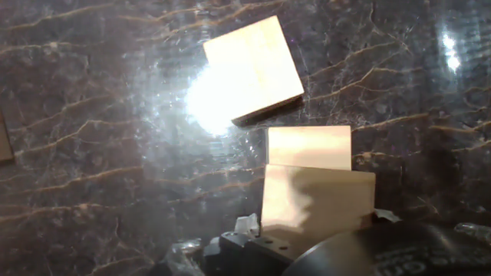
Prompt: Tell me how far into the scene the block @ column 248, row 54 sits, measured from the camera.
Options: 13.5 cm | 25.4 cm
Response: 25.4 cm

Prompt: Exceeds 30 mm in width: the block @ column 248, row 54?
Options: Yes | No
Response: Yes

